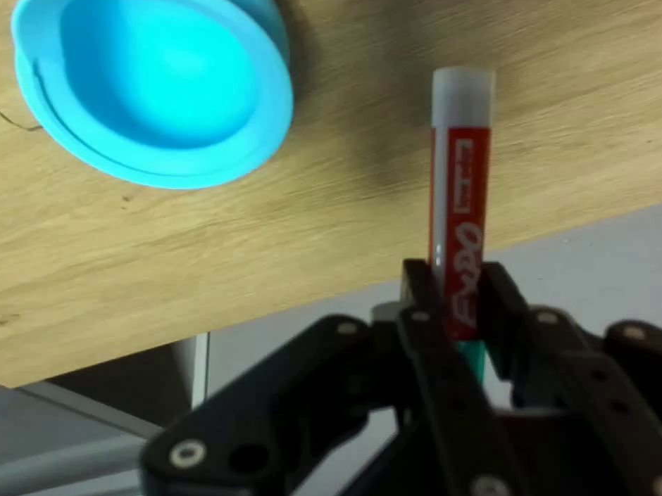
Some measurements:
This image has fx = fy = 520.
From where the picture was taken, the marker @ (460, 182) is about 0.15 meters away.
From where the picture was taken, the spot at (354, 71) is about 0.28 meters away.
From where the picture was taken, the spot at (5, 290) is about 0.40 meters away.
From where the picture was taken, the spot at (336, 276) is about 0.42 meters away.
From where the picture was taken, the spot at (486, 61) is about 0.28 meters away.
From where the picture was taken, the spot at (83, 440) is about 0.74 meters away.
